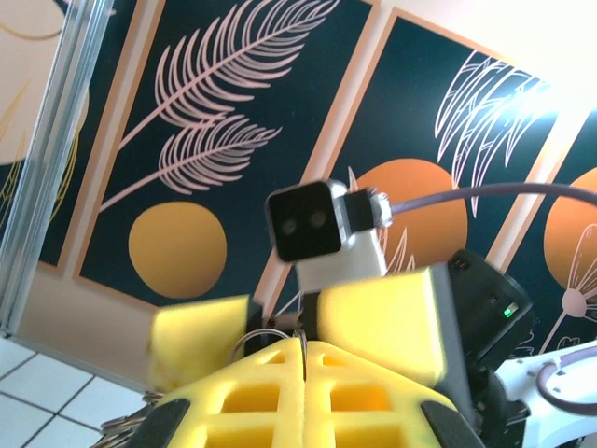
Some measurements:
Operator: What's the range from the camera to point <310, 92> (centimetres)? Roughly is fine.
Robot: 60 centimetres, roughly.
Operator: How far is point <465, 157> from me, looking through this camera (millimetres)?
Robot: Roughly 610 millimetres.
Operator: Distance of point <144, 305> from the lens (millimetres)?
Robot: That's 674 millimetres.
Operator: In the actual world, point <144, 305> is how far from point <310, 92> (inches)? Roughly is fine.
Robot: They're about 19 inches apart.
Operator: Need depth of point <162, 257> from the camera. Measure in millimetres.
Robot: The depth is 658 millimetres.
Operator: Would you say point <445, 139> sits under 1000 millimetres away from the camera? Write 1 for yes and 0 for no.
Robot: 1
